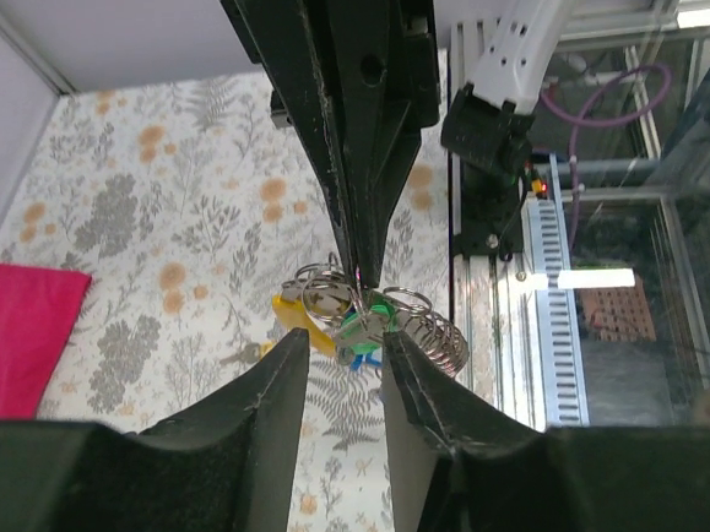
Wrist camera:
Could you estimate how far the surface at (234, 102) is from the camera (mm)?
778 mm
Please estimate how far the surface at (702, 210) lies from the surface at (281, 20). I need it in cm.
58.2 cm
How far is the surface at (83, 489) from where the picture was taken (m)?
0.031 m
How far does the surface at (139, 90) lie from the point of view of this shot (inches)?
33.3 in
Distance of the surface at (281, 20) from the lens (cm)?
15.4 cm
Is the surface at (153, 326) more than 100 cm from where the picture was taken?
no
